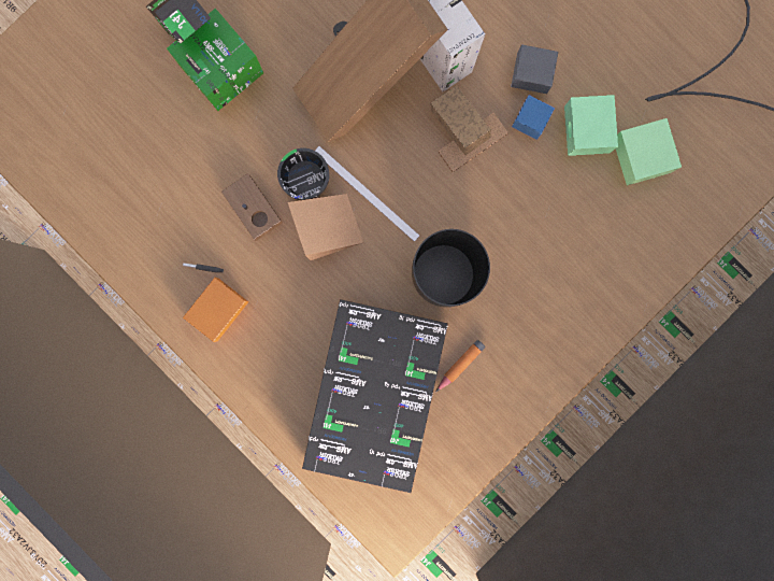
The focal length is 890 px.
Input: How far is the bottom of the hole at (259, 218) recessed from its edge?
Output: ~0.013 meters.
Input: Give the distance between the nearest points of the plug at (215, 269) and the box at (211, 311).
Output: ~0.007 meters.
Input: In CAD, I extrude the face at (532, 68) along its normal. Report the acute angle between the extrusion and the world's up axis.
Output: ~0 degrees.
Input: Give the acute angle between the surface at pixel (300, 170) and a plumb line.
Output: ~89 degrees.
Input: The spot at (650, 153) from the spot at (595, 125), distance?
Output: ~0.080 meters.
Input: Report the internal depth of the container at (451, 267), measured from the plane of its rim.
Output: ~0.138 meters.
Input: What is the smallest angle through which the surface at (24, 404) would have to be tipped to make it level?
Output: ~90 degrees.
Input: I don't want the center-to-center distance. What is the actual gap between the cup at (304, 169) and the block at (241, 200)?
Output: ~0.027 meters.
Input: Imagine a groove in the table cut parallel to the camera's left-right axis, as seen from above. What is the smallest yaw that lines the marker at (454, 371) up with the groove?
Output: ~46 degrees.
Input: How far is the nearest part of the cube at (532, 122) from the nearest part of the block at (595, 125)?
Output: ~0.020 meters.
